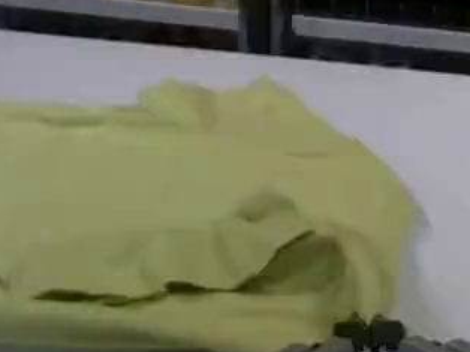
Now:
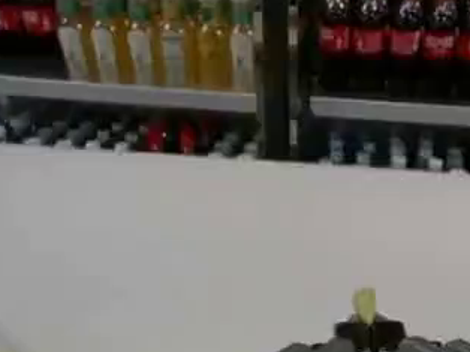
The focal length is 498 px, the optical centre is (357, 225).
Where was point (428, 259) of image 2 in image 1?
[401, 132]
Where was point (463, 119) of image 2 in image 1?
[441, 42]
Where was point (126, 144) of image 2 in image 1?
hidden
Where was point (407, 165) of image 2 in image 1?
hidden
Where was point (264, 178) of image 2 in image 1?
[249, 68]
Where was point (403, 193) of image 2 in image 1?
[380, 84]
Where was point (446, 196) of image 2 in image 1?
[420, 89]
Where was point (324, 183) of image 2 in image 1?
[306, 74]
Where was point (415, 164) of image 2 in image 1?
hidden
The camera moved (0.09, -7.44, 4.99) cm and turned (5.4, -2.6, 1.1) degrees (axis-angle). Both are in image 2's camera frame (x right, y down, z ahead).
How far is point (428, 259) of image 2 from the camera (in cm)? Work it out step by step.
Same point in image 1: (401, 132)
Lens distortion: small
With the camera's turn undone = (401, 132) rotated by (-5.4, 2.6, -1.1) degrees = (422, 179)
Parallax in y = 179 - 259 = -80 px
Pixels from centre = 179 - 225 = -46 px
Depth = (focal length × move down - pixels from centre × move ahead) / parallax = (498 × (-7.44) - (-46) × 4.99) / (-80) = (-3705.12 - (-229.54)) / (-80) = -3475.58 / (-80) = 43.4 cm
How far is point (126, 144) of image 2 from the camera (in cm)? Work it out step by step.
Same point in image 1: hidden, so can't triangulate
Estimated depth ≈ 115.2 cm
